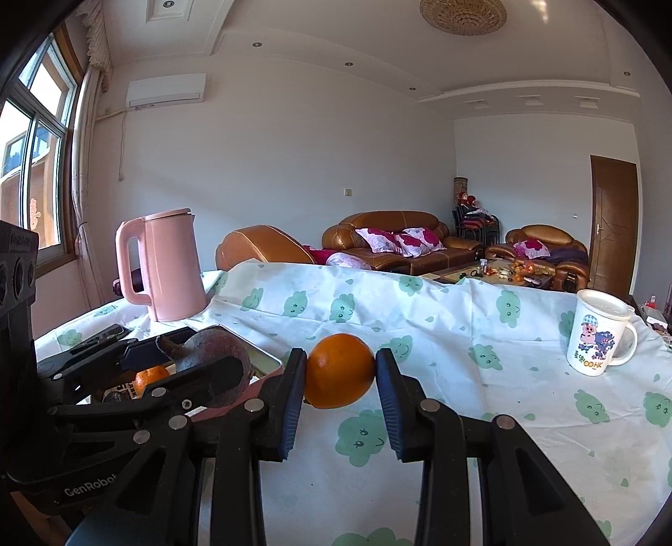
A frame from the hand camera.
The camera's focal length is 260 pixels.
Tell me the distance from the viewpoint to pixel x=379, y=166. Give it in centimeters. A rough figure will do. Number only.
315
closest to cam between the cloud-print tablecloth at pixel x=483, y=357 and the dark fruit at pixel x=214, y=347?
dark fruit
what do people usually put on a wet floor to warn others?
a yellow caution sign
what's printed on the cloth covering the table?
green cartoon clouds with faces
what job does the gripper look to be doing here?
picking up or placing fruit
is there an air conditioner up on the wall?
Yes, a white unit is mounted high on the left.
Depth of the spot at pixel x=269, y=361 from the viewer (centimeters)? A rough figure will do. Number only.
25
